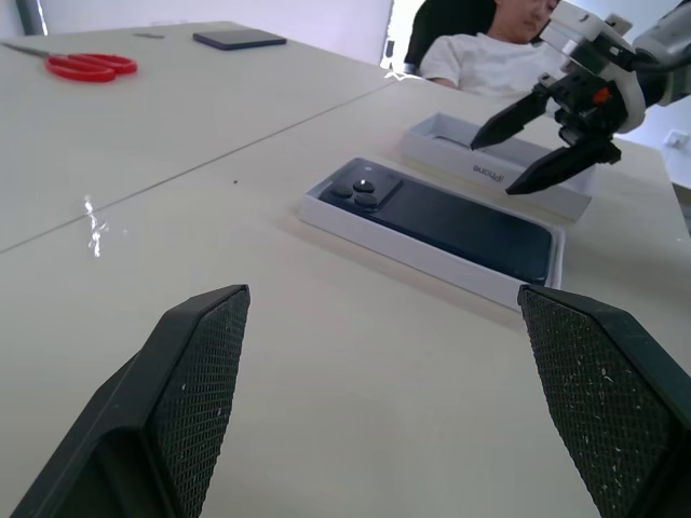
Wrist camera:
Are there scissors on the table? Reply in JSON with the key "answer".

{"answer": "yes"}

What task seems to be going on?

Robot grippers seem to be unboxing or packing a phone.

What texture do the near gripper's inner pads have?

A fine grid-like mesh

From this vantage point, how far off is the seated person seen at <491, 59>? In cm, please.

108.4

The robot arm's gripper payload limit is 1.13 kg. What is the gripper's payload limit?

The gripper's payload limit is 1.13 kg.

